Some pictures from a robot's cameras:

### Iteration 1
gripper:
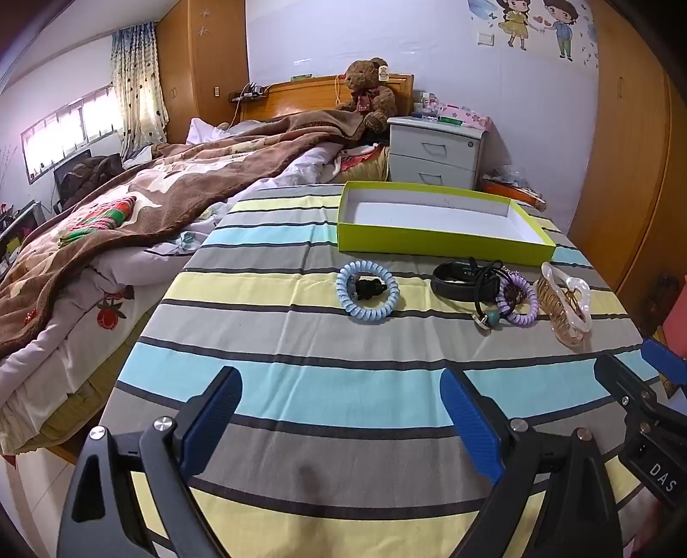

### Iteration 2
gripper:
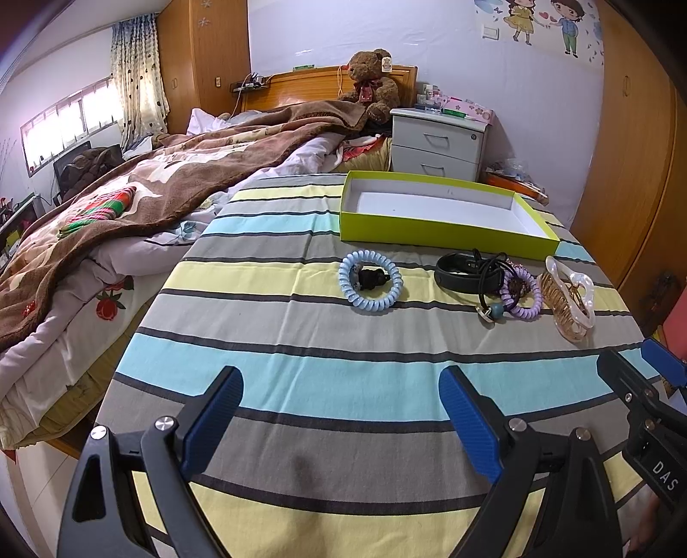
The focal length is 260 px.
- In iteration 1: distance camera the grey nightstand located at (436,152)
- Roughly 91.9 centimeters.

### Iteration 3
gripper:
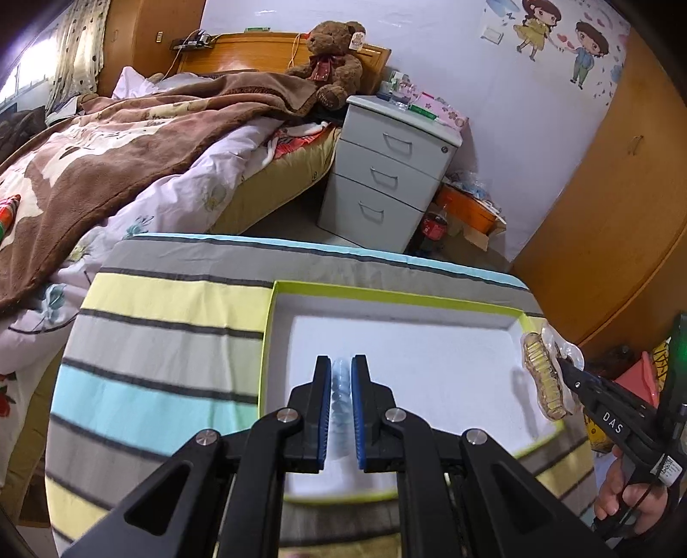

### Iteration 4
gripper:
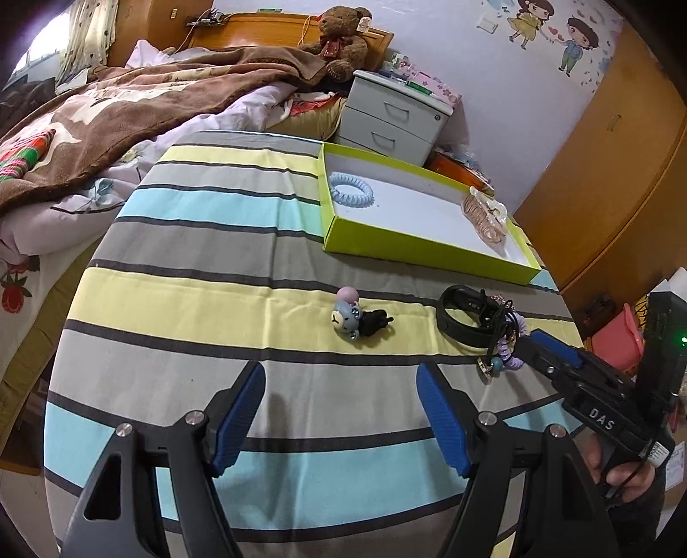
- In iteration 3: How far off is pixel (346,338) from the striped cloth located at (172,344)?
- Roughly 14.1 centimeters.
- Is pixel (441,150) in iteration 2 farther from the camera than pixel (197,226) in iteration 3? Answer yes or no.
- Yes.
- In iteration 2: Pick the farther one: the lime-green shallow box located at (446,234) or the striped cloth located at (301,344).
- The lime-green shallow box.
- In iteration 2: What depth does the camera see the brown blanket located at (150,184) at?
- Roughly 69.6 centimeters.
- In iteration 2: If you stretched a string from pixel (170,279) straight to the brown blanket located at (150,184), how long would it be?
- Roughly 75.9 centimeters.
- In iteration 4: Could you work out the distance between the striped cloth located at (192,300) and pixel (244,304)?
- Roughly 3.4 centimeters.
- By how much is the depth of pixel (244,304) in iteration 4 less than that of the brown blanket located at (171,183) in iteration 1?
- 53.8 centimeters.
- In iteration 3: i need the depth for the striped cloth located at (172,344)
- Roughly 17.1 centimeters.
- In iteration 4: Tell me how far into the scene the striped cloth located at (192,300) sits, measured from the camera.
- Roughly 14.9 centimeters.
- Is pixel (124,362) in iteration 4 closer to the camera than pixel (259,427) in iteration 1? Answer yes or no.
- Yes.
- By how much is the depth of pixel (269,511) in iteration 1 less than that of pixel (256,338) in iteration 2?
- 8.6 centimeters.
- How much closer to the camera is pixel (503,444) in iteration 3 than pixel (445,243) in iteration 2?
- 8.9 centimeters.
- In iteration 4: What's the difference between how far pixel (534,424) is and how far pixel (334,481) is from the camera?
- Roughly 5.4 centimeters.
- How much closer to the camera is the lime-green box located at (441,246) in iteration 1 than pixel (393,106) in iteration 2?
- 74.4 centimeters.
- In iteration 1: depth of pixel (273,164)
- Roughly 79.2 centimeters.
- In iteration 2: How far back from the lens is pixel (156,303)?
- Roughly 22.0 centimeters.
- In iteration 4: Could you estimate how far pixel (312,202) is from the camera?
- Roughly 24.1 centimeters.
